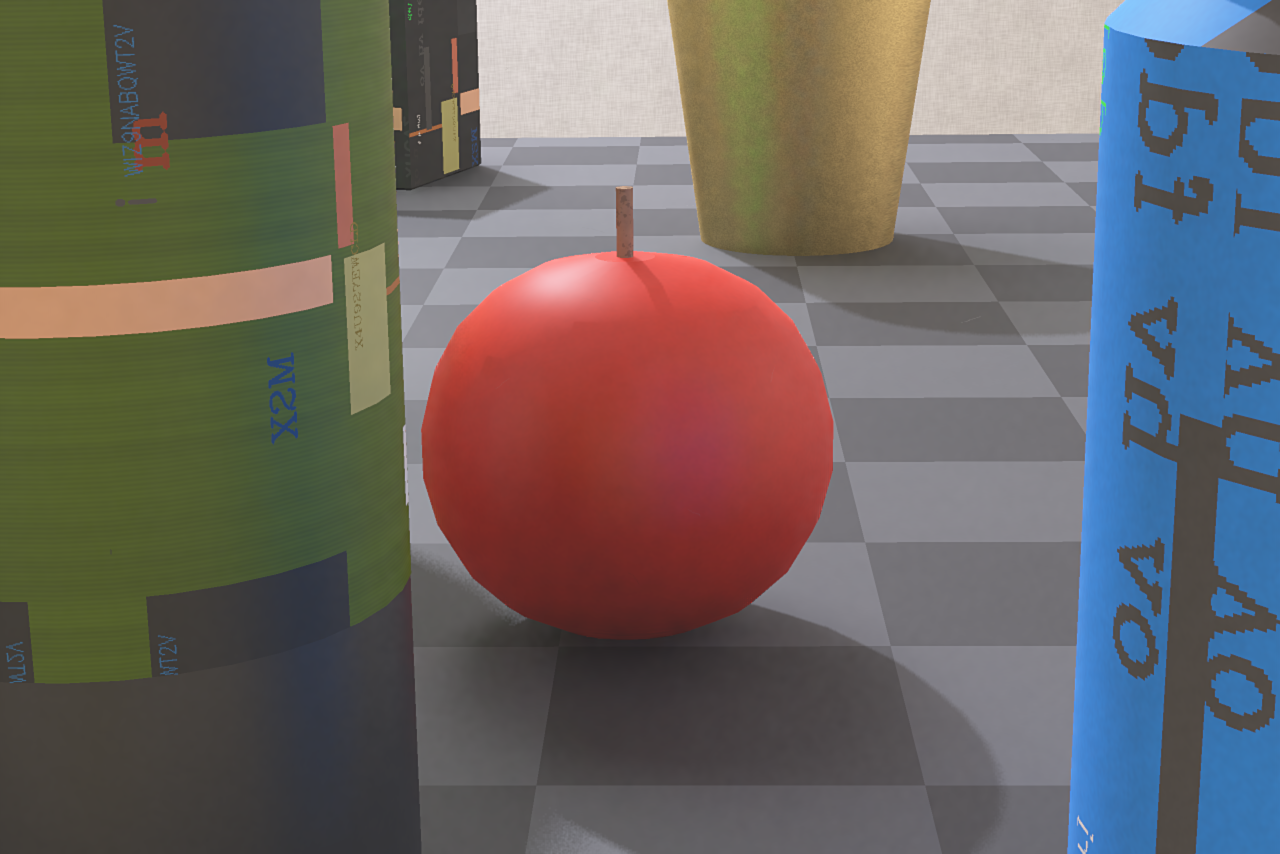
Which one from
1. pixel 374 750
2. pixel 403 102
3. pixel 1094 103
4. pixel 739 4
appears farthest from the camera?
pixel 1094 103

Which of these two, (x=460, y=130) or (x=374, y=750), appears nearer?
(x=374, y=750)

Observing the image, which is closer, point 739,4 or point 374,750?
point 374,750

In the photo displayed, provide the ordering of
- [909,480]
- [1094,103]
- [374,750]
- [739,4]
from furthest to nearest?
1. [1094,103]
2. [739,4]
3. [909,480]
4. [374,750]

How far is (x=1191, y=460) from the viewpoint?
6.92 inches

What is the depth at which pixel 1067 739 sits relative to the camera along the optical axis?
0.289m

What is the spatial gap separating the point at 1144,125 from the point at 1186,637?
42 millimetres

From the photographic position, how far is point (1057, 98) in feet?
10.900

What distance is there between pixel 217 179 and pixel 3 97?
0.065ft

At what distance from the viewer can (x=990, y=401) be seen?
461mm

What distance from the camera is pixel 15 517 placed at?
20.1 cm

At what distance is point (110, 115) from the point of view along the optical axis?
192 mm

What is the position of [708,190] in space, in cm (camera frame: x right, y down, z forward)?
(2.0, -6.8, 63.1)

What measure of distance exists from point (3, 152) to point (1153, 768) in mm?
113

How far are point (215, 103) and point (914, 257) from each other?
1.438 ft

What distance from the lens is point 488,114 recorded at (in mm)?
3060

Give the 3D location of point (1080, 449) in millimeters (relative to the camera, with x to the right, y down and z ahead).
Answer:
(86, 4, 425)

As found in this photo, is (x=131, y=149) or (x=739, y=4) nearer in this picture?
(x=131, y=149)

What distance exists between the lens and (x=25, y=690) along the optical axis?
0.673ft

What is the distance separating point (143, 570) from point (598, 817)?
0.276ft

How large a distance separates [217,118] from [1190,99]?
0.279ft

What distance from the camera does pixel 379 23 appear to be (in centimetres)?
21.4

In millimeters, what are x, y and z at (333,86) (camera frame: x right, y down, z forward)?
(-29, -32, 206)
